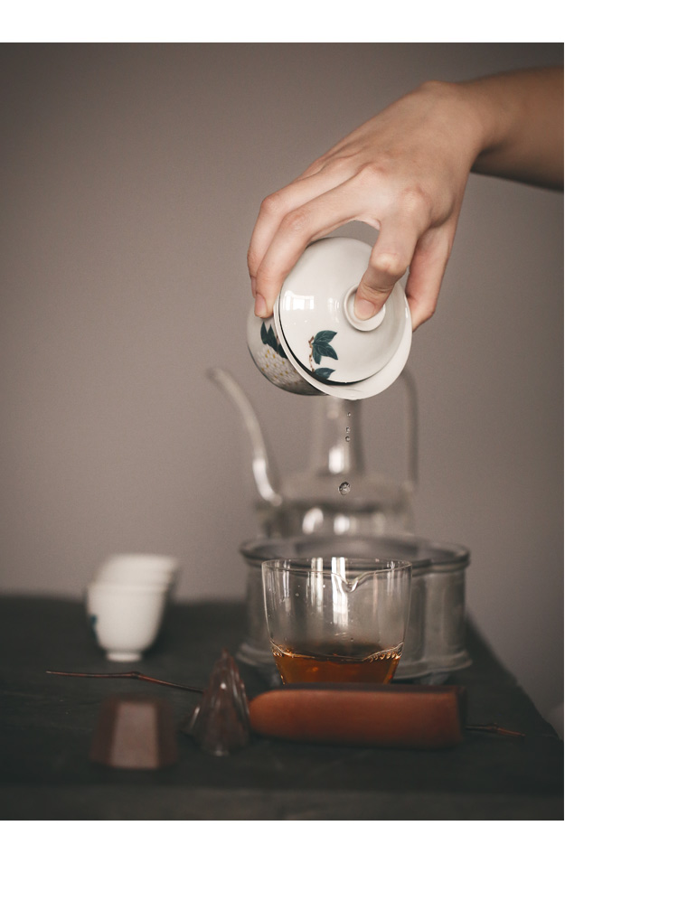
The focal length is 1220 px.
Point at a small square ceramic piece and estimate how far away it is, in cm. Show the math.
Location: (135, 734)
Edge pixels: (94, 735), (175, 733)
Size in pixels = √((175 − 94)² + (735 − 733)²) = 81 px
True size ≈ 3.9 cm
Depth = focal length × true size ÷ size in pixels = 1220 × 3.9 ÷ 81 = 58.7 cm
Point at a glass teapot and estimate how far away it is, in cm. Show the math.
Location: (329, 473)
Edge pixels: (208, 374), (411, 505)
Size in pixels = √((411 − 208)² + (505 − 374)²) = 242 px
True size ≈ 21.7 cm
Depth = focal length × true size ÷ size in pixels = 1220 × 21.7 ÷ 242 = 109.4 cm
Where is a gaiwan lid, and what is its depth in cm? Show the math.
Location: (337, 323)
Edge pixels: (306, 248), (372, 393)
Size in pixels = √((372 − 306)² + (393 − 248)²) = 159 px
True size ≈ 8.7 cm
Depth = focal length × true size ÷ size in pixels = 1220 × 8.7 ÷ 159 = 66.8 cm
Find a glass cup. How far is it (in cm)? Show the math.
Location: (335, 618)
Edge pixels: (267, 616), (407, 620)
Size in pixels = √((407 − 267)² + (620 − 616)²) = 140 px
True size ≈ 7.5 cm
Depth = focal length × true size ÷ size in pixels = 1220 × 7.5 ÷ 140 = 65.4 cm
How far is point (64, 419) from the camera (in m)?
1.350
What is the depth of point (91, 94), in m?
1.225
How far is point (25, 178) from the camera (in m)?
1.274
